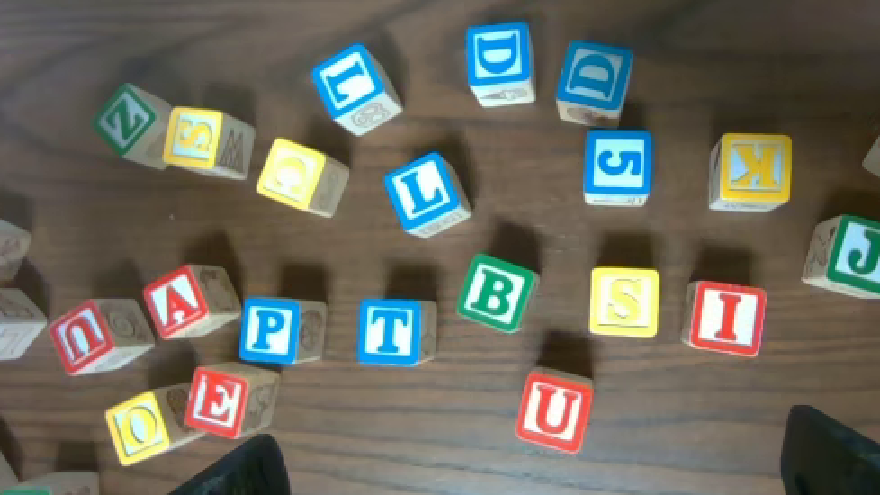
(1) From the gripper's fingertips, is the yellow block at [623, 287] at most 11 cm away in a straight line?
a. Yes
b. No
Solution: b. No
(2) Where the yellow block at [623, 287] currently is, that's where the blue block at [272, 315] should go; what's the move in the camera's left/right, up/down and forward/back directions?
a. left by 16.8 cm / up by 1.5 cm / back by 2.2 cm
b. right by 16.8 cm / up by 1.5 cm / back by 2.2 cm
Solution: b. right by 16.8 cm / up by 1.5 cm / back by 2.2 cm
